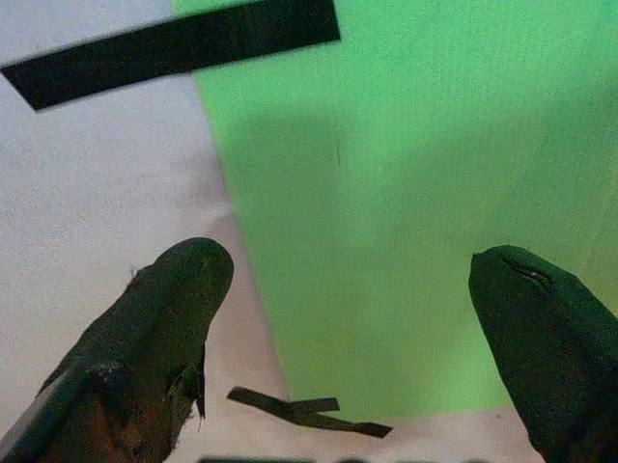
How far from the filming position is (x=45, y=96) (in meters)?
0.136

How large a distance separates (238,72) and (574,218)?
154 millimetres

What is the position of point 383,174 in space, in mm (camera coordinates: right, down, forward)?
(29, -23, 158)

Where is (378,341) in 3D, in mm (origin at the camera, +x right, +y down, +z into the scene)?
(36, 60, 215)

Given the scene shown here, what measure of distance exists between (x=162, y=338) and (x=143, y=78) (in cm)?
10.3

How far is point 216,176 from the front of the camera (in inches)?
6.15

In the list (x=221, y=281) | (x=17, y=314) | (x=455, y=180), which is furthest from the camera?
(x=17, y=314)

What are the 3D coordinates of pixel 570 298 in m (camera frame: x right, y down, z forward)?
(0.046, 0.012, 0.070)

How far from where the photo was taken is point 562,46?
134mm

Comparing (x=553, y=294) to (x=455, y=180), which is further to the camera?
(x=455, y=180)

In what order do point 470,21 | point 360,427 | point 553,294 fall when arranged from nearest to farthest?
point 553,294, point 470,21, point 360,427

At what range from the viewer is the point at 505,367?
0.084 m

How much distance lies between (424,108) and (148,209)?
11.7 cm

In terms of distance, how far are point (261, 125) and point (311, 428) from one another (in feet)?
0.691

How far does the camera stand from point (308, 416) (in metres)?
0.255

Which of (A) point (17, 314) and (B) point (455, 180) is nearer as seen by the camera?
(B) point (455, 180)

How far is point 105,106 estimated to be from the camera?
0.139m

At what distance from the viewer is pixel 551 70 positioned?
13.8 cm

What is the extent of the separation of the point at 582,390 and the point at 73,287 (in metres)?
0.199

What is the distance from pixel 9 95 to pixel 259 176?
9.0 centimetres

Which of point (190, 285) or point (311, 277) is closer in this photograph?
point (190, 285)

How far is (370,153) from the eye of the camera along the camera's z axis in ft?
0.502

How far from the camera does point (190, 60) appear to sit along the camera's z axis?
0.132 m
